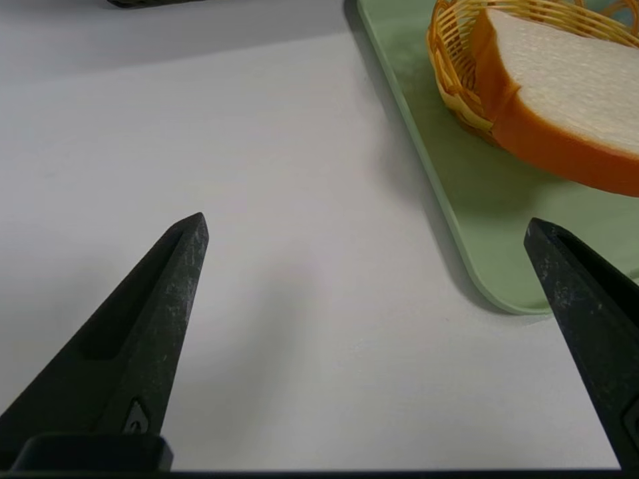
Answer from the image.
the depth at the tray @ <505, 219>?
Estimated at 0.256m.
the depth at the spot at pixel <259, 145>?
Estimated at 0.263m.
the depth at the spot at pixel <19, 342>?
Estimated at 0.213m.
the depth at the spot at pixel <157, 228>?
Estimated at 0.239m.
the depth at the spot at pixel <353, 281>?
Estimated at 0.237m.
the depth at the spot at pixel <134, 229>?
Estimated at 0.238m.
